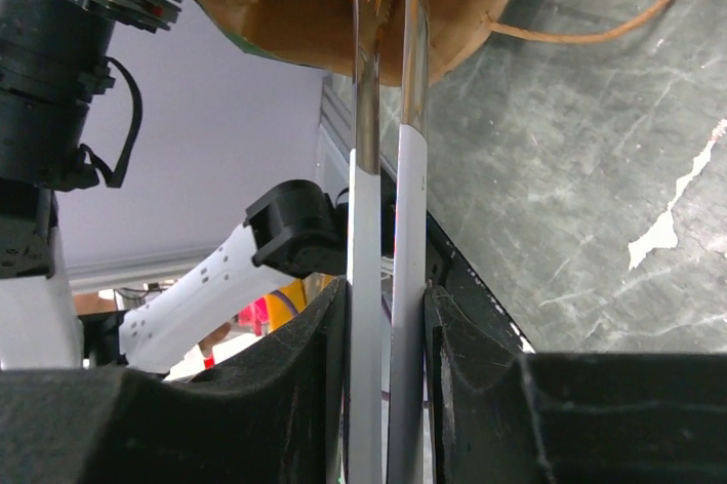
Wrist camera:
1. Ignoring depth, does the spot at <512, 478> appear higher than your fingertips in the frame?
No.
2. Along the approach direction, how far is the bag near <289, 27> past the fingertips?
19.9 cm.
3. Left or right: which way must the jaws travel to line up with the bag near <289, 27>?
It's left for the bag near <289, 27>.
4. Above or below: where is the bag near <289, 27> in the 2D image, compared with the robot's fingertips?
The bag near <289, 27> appears above the robot's fingertips in the 2D image.
